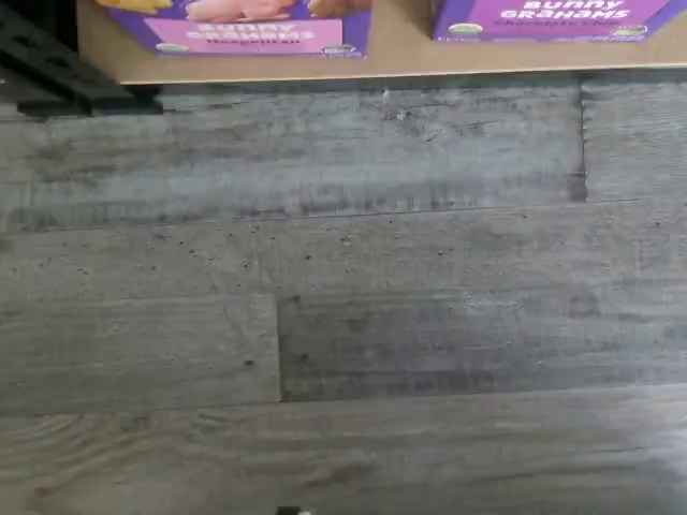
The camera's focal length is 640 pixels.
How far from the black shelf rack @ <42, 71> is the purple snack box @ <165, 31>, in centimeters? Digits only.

8.6

